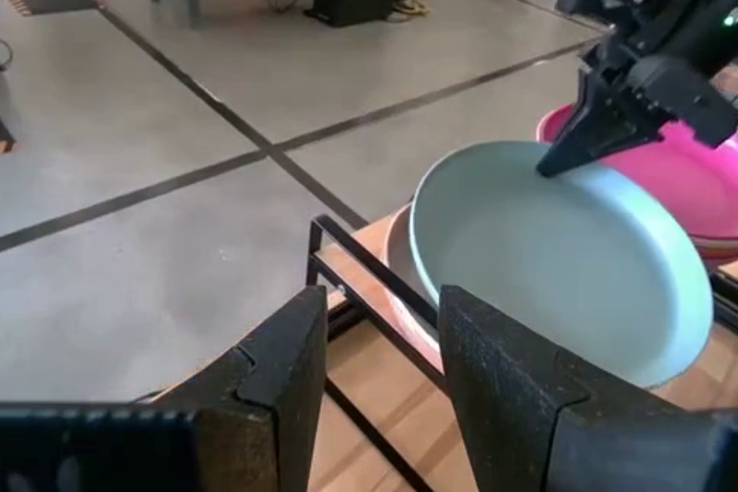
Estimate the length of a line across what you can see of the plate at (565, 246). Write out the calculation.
Physical size ≈ 18.9 cm
Opposite edges: (418, 190), (711, 313)
Size in the image = √((711 - 418)² + (313 - 190)²) = 318 px
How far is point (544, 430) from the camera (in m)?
0.062
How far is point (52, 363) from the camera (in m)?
1.317
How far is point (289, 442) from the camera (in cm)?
6.5
